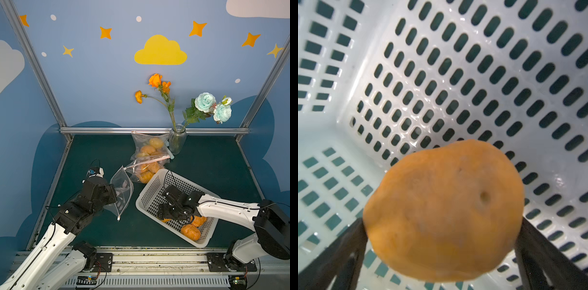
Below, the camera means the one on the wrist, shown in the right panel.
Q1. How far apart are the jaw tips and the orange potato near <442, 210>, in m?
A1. around 0.029 meters

